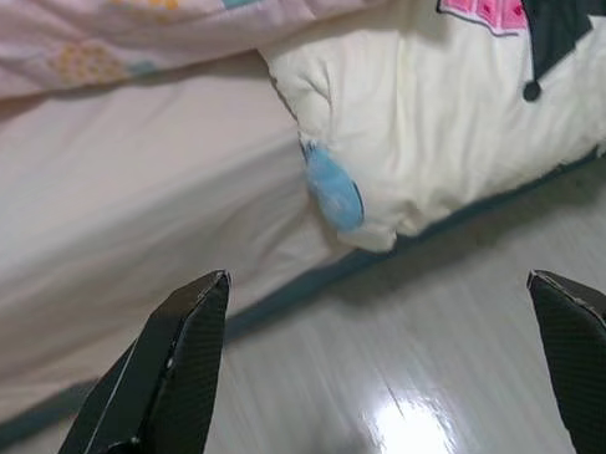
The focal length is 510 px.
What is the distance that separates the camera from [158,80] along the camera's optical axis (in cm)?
50.0

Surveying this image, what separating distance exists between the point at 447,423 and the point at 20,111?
0.661 metres

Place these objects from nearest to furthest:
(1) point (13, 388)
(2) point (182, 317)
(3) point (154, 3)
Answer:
(2) point (182, 317) < (3) point (154, 3) < (1) point (13, 388)

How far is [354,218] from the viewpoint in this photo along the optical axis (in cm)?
47.1

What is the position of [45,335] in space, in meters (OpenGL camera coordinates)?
(-0.273, -0.115, -0.554)

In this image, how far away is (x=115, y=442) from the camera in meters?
0.066

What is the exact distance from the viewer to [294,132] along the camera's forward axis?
459 mm

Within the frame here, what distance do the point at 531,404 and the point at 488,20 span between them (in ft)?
1.804

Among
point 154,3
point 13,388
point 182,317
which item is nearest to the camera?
point 182,317

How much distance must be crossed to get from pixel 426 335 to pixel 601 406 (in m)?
0.734

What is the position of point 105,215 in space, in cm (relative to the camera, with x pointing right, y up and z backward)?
(-17.3, 1.0, -45.5)

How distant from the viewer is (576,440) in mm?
88

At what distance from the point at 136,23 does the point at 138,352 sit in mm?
428

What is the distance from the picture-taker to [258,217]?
1.702 ft

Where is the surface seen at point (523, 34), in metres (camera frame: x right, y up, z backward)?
(0.194, 0.170, -0.428)

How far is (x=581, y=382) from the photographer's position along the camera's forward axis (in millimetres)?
87

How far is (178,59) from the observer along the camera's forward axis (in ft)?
1.610

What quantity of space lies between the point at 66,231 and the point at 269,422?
451 millimetres

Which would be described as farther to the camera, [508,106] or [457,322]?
[457,322]

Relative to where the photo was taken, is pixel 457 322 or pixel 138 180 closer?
pixel 138 180

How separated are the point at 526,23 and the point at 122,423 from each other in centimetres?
47.2

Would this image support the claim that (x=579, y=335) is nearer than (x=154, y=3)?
Yes

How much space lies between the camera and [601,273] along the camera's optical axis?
79.5cm
